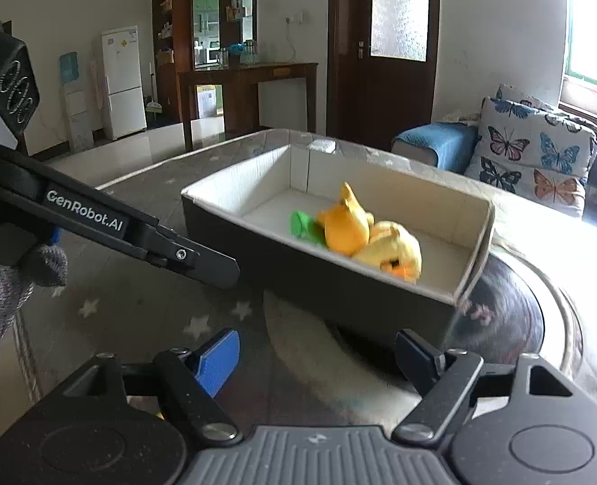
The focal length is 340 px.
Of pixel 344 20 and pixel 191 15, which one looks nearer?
pixel 344 20

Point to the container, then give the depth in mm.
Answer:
(340, 288), 241 mm

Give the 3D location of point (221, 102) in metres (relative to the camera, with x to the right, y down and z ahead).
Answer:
(-0.967, -1.727, 3.823)

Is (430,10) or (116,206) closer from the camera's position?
(116,206)

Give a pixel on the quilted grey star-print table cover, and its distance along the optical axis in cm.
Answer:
(136, 315), 28.7 cm

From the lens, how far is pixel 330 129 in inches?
100.83

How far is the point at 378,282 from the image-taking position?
0.714 feet

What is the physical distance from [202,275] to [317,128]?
266.7 cm

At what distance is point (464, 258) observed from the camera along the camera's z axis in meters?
0.345

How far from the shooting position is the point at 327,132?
259.5 centimetres

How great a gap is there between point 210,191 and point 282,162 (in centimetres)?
12.6

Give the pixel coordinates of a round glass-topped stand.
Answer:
(533, 315)

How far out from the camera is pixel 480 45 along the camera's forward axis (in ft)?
4.852

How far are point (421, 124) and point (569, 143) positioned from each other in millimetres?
1118

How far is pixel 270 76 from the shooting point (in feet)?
6.990

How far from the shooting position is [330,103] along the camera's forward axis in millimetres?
2437

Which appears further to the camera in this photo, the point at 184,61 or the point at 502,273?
the point at 184,61

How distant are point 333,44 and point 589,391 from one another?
2557 mm

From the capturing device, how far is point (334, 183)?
0.428m

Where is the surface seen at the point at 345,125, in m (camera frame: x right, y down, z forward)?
(0.373, -0.948, 2.572)
